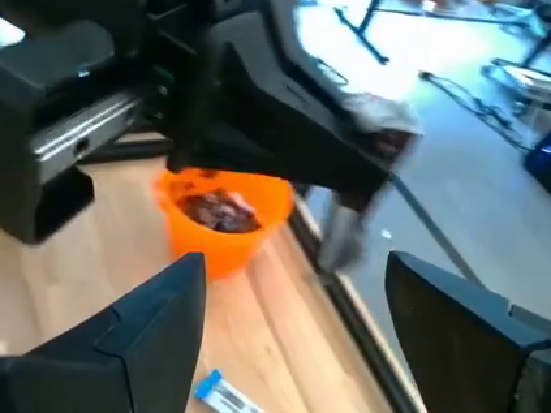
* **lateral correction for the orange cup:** left
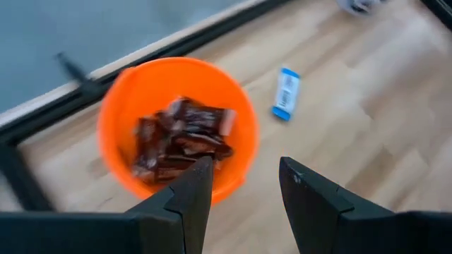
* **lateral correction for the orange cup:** left
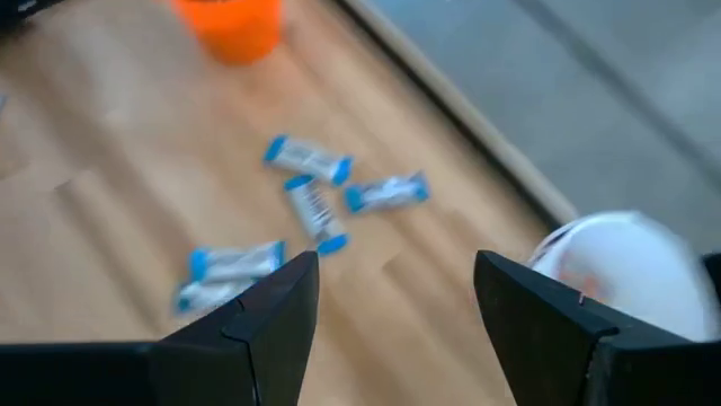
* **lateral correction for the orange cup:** left
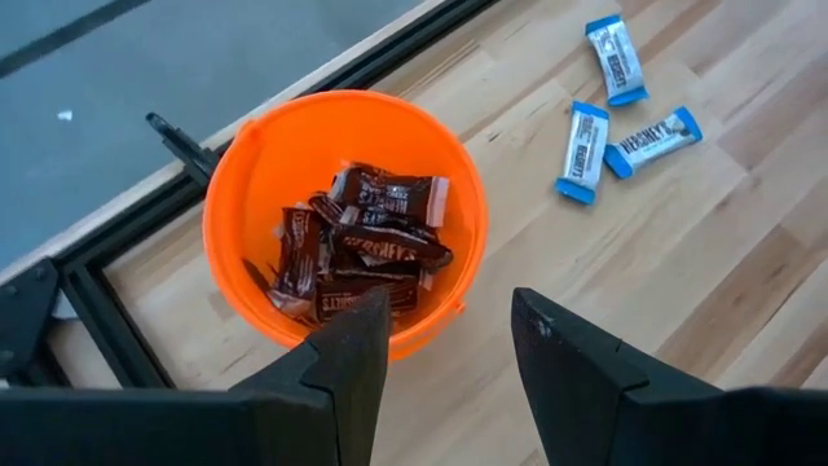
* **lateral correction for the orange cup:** left
